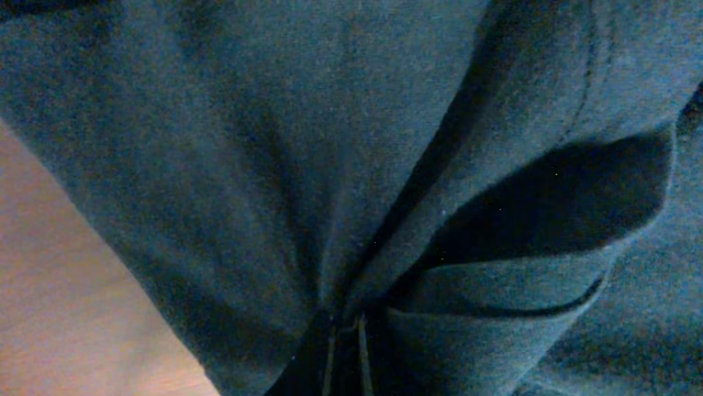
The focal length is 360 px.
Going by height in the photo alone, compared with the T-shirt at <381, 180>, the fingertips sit lower.
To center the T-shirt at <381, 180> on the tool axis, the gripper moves 9 millimeters to the right and 37 millimeters up.
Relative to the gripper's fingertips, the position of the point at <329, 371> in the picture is lower.
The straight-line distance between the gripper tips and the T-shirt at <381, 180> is 40 millimeters.
